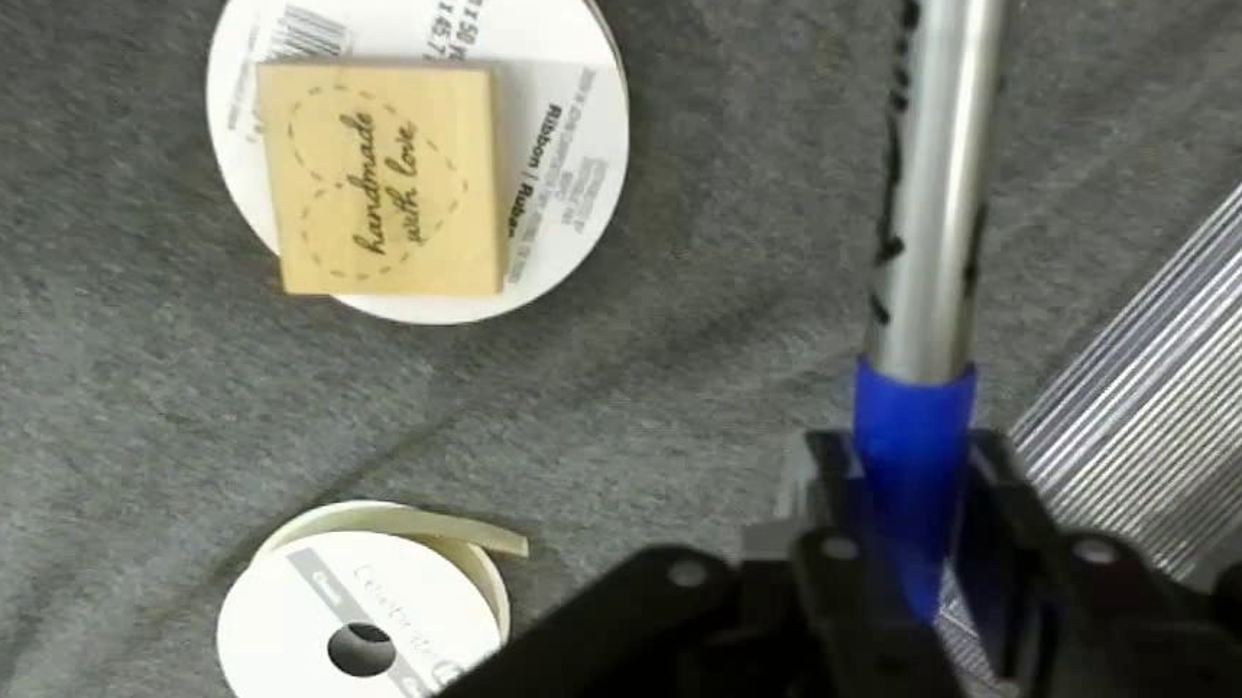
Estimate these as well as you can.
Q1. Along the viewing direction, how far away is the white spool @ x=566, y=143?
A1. 25.9 cm from the camera.

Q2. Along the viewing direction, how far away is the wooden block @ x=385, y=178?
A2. 23.5 cm from the camera.

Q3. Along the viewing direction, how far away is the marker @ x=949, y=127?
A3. 13.6 cm from the camera.

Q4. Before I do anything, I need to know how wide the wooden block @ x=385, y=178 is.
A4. Probably around 5.1 cm.

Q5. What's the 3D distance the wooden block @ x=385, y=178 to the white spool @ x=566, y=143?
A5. roughly 4.5 cm

